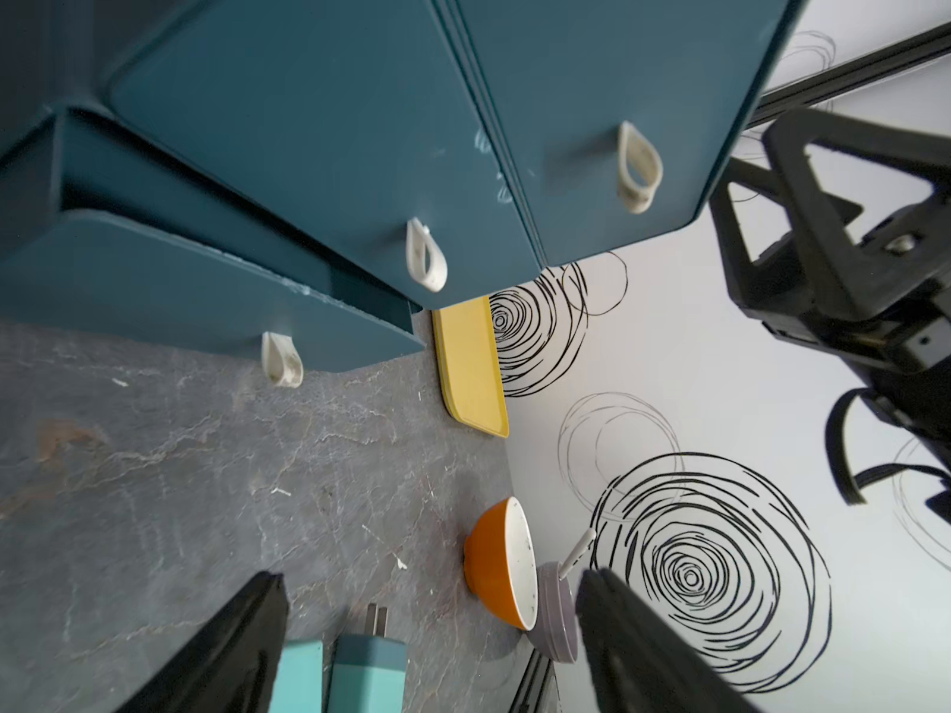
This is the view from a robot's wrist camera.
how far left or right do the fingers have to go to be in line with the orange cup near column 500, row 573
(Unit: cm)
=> Right 6.5 cm
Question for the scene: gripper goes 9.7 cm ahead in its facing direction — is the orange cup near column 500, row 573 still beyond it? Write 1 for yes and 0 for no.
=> 1
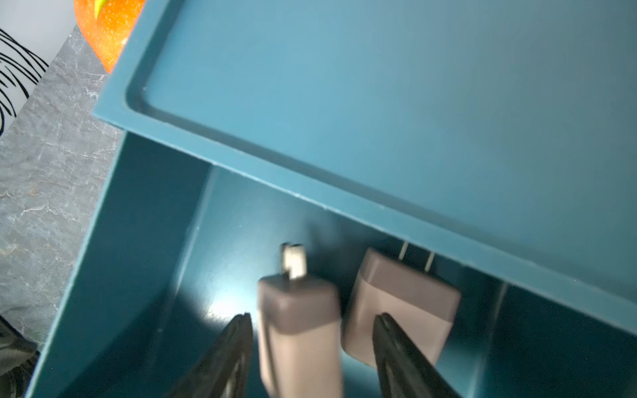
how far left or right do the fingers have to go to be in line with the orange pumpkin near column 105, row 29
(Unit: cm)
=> Left 20.1 cm
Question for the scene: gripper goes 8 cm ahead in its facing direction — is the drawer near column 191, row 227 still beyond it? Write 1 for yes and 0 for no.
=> 0
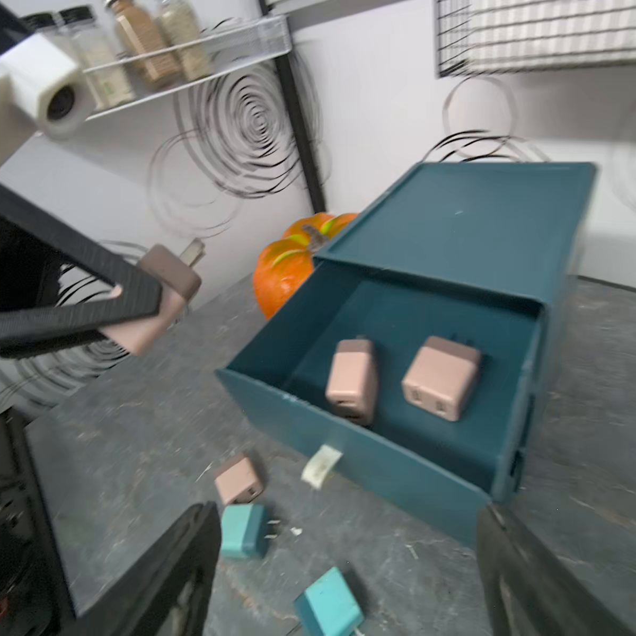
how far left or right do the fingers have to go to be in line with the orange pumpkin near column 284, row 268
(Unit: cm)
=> Left 9.3 cm
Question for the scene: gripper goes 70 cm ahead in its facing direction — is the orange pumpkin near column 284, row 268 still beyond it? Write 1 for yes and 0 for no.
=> 0
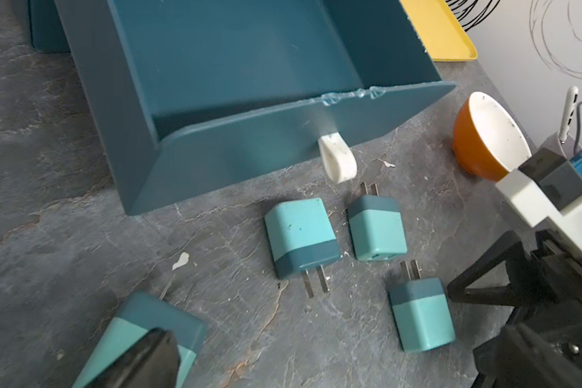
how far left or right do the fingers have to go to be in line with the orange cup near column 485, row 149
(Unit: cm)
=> Right 17.1 cm
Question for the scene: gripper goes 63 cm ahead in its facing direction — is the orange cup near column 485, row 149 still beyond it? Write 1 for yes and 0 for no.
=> 0
